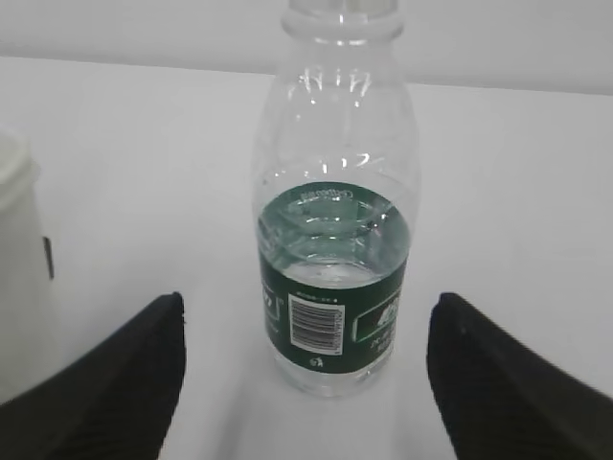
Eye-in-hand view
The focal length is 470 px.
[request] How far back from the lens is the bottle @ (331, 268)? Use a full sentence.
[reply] The bottle @ (331, 268) is at a depth of 16.2 centimeters.
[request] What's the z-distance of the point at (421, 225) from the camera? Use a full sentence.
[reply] The point at (421, 225) is at a depth of 30.8 centimeters.
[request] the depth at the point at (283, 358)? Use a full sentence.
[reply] The depth of the point at (283, 358) is 20.5 centimeters.
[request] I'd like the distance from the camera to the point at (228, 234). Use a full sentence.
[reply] The photo places the point at (228, 234) at a depth of 30.0 centimeters.
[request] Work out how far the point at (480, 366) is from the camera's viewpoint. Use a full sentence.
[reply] Relative to the camera, the point at (480, 366) sits at a depth of 9.0 centimeters.
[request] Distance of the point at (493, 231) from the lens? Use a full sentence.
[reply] From the lens, the point at (493, 231) is about 30.2 centimeters away.
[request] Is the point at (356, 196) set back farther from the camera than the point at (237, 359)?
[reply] no
